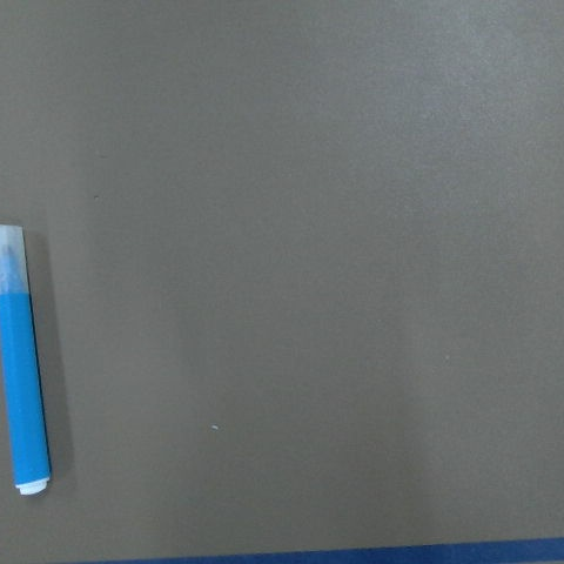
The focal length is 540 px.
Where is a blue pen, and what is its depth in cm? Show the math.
Location: (6, 237)
Edge pixels: (4, 226), (34, 492)
Size in pixels = √((34 - 4)² + (492 - 226)²) = 268 px
Physical size ≈ 13.2 cm
Distance = focal length · physical size / size in pixels = 540 · 13.2 / 268 = 26.6 cm
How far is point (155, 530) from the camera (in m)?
0.262
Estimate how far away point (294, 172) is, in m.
0.270
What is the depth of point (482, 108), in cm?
26.2
